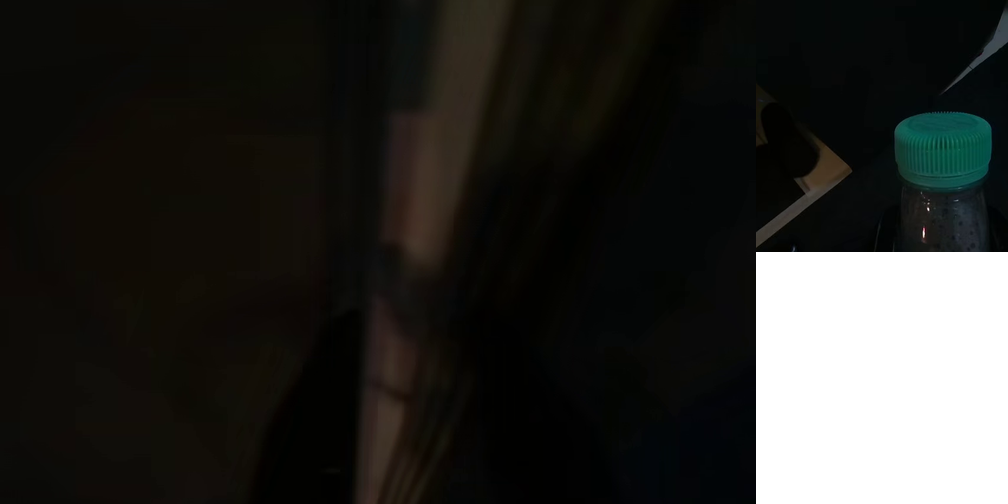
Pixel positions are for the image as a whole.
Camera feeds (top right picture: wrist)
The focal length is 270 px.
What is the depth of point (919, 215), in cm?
7.6
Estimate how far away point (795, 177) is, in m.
0.68
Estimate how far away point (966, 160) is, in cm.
6.8
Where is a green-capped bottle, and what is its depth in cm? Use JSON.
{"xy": [942, 198], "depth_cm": 7.2}
